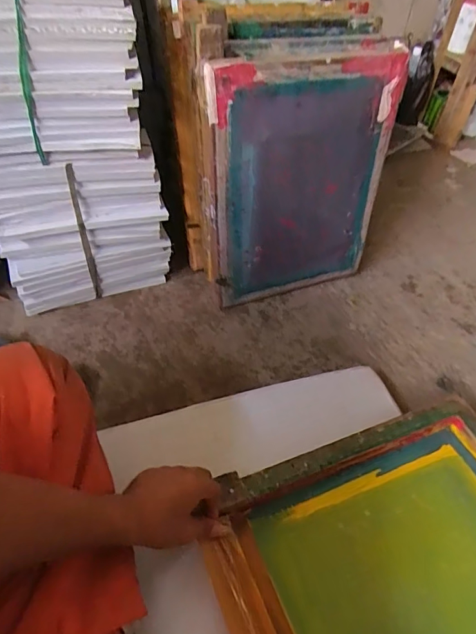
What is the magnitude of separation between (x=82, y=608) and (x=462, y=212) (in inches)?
48.47

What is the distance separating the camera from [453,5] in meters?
1.160

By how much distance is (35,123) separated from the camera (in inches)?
25.54

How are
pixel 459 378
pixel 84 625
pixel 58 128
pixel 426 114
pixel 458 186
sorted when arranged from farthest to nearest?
1. pixel 426 114
2. pixel 458 186
3. pixel 459 378
4. pixel 58 128
5. pixel 84 625

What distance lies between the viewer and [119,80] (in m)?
0.643

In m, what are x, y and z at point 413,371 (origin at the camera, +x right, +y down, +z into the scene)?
(0.333, 0.103, 0.825)

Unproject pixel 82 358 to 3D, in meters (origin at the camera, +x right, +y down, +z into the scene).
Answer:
(-0.280, 0.074, 0.804)

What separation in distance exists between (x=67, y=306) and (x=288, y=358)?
440mm

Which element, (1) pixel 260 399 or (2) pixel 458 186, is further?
(2) pixel 458 186

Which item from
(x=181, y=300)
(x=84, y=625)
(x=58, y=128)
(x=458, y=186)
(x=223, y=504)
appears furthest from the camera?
(x=458, y=186)

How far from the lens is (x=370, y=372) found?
30.32 inches

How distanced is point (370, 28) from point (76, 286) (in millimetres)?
688

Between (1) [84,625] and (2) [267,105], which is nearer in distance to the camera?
(1) [84,625]

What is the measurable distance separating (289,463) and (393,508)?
162 mm

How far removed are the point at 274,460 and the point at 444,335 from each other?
0.483 metres

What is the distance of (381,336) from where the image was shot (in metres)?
0.874

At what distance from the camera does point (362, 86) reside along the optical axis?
2.300 feet

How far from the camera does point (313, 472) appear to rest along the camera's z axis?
0.623 m

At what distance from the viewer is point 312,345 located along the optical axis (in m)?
0.852

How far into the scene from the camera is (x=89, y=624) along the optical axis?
42.6cm

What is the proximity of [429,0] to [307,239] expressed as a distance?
3.038ft

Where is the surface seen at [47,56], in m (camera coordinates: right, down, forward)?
(-0.254, -0.349, 0.601)

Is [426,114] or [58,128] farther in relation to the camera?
[426,114]
